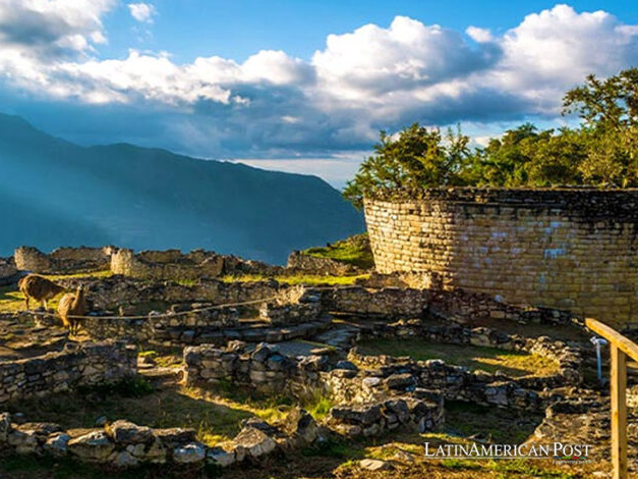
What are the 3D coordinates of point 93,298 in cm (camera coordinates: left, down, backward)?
(794, 206, -1962)

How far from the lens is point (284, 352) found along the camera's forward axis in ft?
48.2

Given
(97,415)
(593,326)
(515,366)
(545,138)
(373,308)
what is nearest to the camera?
(593,326)

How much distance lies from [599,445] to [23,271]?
31280 millimetres

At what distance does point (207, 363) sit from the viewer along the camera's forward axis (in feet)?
38.0

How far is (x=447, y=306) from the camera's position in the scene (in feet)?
64.7

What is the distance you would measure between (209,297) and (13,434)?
13.0 m

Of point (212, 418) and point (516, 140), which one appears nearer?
point (212, 418)

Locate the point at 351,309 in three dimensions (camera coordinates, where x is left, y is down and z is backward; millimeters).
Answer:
(-1073, 2313, -18894)

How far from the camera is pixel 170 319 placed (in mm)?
15444

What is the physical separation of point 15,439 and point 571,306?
17863 mm

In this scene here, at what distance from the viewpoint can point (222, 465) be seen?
697cm

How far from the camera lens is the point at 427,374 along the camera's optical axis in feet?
39.6

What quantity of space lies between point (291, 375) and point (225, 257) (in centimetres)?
2026

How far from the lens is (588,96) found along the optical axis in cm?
4730

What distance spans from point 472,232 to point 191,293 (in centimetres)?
1027

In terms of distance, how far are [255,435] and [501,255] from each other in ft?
47.5

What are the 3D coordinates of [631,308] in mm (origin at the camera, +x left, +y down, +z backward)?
(-10926, 2408, -20393)

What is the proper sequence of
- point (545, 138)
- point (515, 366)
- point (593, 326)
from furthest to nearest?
point (545, 138) → point (515, 366) → point (593, 326)

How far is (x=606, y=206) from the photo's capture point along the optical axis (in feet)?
64.9

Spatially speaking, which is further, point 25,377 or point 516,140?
point 516,140

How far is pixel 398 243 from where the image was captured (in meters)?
22.2

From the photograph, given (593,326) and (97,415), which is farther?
(97,415)
